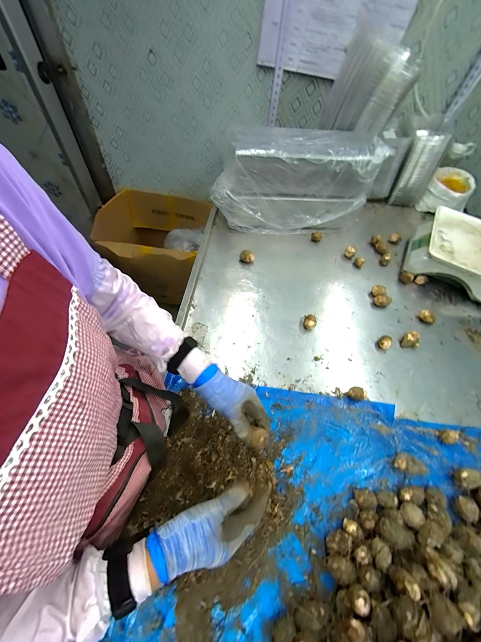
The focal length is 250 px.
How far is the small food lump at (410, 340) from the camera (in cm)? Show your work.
Opposite edges: (399, 340), (419, 340)
Actual span ≈ 5.6 cm
Apparent span = 419 - 399 = 20 px
Distance from the camera = focal length * actual span / apparent span = 250 * 5.6 / 20 = 70.0 cm
